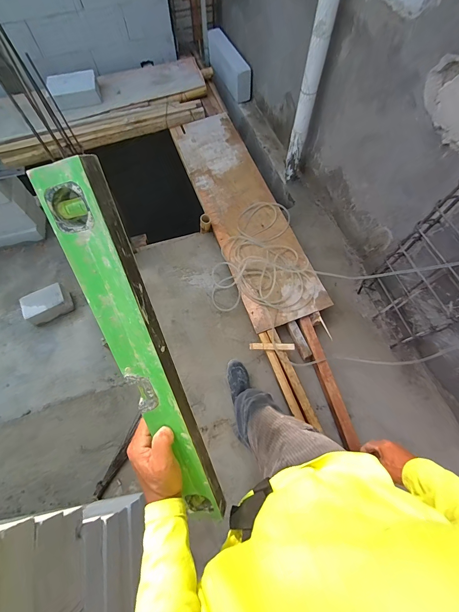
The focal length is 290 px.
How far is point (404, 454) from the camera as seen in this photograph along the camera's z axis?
0.546m

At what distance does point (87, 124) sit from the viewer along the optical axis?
6.507ft

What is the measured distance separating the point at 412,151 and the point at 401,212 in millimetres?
233

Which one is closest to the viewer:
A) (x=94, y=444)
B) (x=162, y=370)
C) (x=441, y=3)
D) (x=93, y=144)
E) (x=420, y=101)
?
(x=162, y=370)

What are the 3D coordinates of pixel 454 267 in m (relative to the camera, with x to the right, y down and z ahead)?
(0.682, -0.118, 0.879)

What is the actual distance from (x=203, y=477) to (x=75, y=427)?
3.775 feet

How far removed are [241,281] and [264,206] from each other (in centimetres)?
48.6

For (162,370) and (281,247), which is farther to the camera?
(281,247)

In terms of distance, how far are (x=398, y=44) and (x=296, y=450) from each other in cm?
130.9

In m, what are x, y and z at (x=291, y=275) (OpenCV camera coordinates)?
(0.306, -0.148, 1.426)

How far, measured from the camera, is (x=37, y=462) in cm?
126.8

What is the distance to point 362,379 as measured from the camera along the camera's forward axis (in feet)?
4.375

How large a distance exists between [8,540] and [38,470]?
0.941m

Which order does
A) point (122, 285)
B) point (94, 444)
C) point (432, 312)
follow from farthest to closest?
point (94, 444) > point (432, 312) > point (122, 285)

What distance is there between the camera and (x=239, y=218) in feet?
5.349

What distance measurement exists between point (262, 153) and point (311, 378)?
159.4cm

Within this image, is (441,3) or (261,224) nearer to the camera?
(441,3)

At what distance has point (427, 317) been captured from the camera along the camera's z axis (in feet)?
3.959

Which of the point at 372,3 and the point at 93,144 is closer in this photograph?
the point at 372,3

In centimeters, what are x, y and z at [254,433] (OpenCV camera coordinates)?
(6.3, 32.7, 74.6)

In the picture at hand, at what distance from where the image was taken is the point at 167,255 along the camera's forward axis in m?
1.656

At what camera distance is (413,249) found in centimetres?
115.6

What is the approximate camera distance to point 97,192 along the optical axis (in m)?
0.258
